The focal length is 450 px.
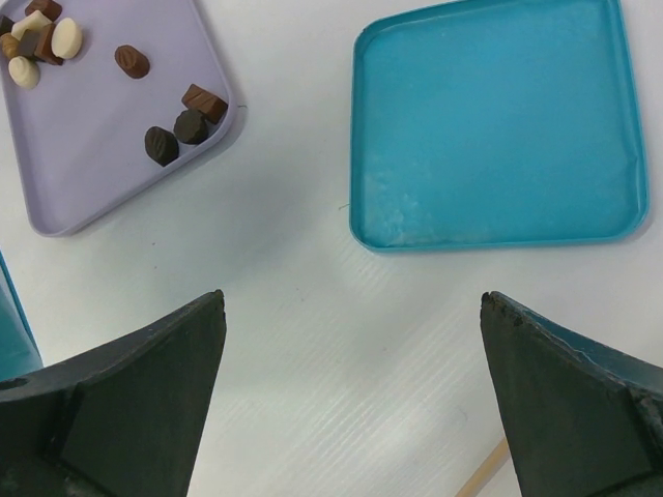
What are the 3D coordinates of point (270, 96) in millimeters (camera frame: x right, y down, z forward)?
(-50, -126, 375)

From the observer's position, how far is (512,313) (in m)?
0.12

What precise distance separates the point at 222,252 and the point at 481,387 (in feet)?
0.70

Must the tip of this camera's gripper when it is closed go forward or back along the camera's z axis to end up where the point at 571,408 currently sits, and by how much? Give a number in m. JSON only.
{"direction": "back", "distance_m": 0.065}

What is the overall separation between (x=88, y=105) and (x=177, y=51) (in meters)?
0.10

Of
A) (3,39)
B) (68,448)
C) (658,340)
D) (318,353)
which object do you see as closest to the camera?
(68,448)

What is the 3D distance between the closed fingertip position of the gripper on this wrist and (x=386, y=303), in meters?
0.16

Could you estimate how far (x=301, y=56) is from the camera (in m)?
0.37

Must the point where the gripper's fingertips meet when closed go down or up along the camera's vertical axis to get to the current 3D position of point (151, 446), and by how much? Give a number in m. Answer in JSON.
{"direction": "down", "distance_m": 0.025}

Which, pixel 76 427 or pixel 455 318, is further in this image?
pixel 455 318

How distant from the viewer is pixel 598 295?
10.23 inches

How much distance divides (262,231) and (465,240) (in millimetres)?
152

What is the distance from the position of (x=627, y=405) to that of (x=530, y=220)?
233mm

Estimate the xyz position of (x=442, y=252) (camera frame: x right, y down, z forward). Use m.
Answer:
(0.075, 0.002, 0.297)

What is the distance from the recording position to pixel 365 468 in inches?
11.12

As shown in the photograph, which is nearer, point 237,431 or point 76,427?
point 76,427

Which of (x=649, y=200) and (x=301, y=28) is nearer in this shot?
(x=649, y=200)

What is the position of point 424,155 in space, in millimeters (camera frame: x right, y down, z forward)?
(66, -66, 316)

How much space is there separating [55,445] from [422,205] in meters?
0.27

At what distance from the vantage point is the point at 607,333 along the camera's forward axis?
0.832 ft

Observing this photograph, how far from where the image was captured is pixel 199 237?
1.200 feet

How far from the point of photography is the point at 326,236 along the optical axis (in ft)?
1.08

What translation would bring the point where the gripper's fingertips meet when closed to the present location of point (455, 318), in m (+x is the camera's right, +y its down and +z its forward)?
(0.073, 0.028, 0.136)

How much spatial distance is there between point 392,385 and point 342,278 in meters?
0.08

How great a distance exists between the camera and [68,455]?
0.07 meters

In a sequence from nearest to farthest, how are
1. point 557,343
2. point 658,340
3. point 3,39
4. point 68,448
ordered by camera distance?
point 68,448
point 557,343
point 658,340
point 3,39

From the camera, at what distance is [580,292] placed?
26.3 centimetres
